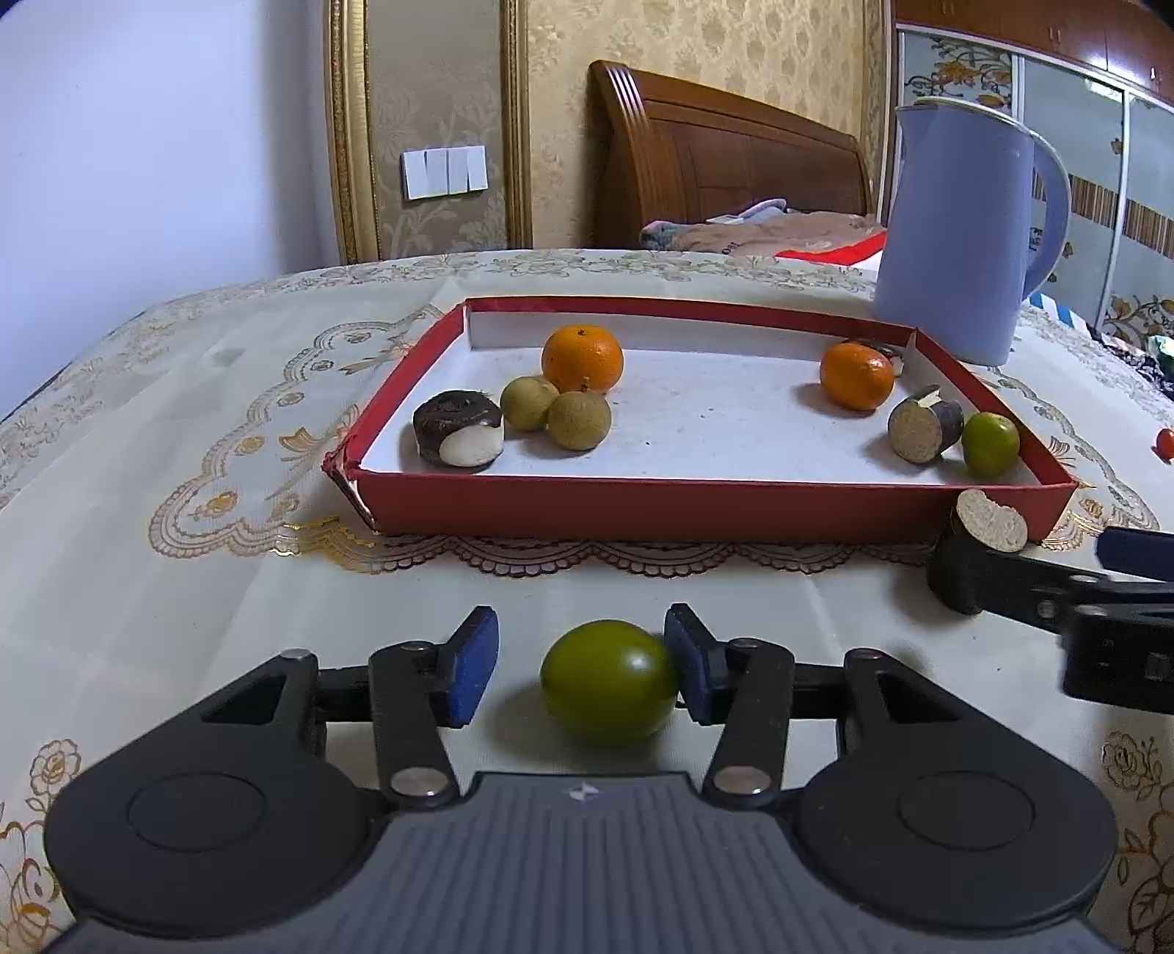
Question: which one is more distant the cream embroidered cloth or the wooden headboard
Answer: the wooden headboard

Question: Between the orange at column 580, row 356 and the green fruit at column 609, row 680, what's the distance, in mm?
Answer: 192 millimetres

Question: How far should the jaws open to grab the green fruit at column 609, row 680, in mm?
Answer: 31 millimetres

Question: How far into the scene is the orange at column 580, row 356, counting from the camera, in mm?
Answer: 274 millimetres

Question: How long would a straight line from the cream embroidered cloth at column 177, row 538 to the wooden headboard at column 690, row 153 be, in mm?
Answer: 1395 millimetres

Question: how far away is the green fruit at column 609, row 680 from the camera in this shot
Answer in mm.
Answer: 116 millimetres

